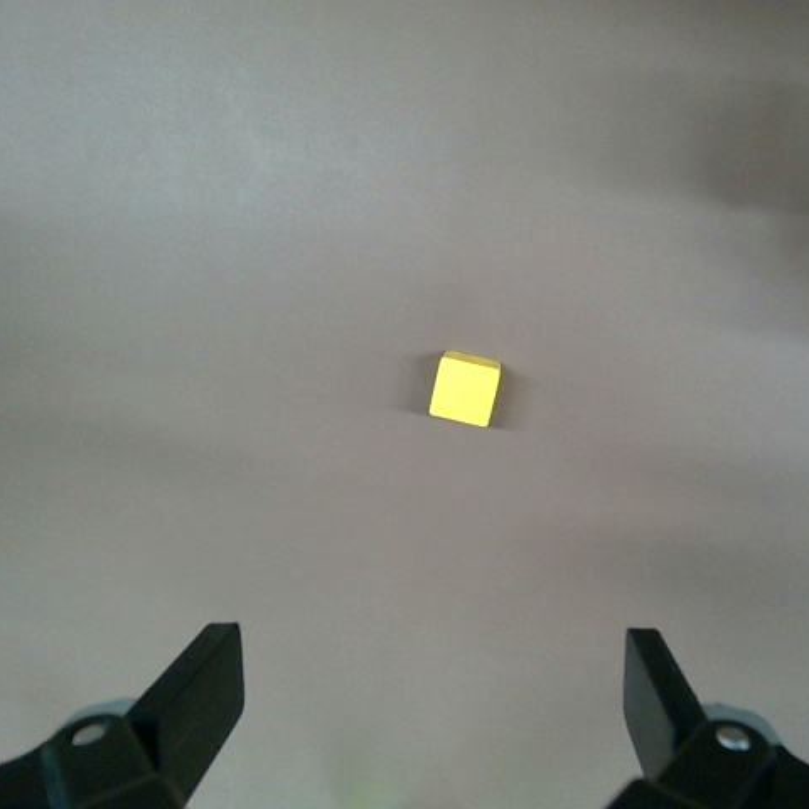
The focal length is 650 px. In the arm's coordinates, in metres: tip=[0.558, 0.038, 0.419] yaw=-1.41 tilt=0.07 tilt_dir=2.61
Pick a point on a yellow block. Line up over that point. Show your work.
Yellow block: pixel (466, 386)
Where the gripper would land: (485, 403)
Gap right in the image: about -0.016 m
Gap up in the image: about 0.014 m
Image right, in the arm's axes = (cos(yaw), sin(yaw)) = (cos(-1.41), sin(-1.41)) = (0.160, -0.987)
Image up, in the arm's axes = (-sin(yaw), cos(yaw)) = (0.987, 0.160)
Move = gap right * image right + gap up * image up = -0.016 * (0.160, -0.987) + 0.014 * (0.987, 0.160) = (0.011, 0.018) m
Target = tip + move = (0.558, 0.038) + (0.011, 0.018) = (0.569, 0.056) m
Distance to move = sqrt(0.011^2 + 0.018^2) = 0.021 m
Lined up to begin with (within 0.02 m)? 0.021 >= 0.02, so no
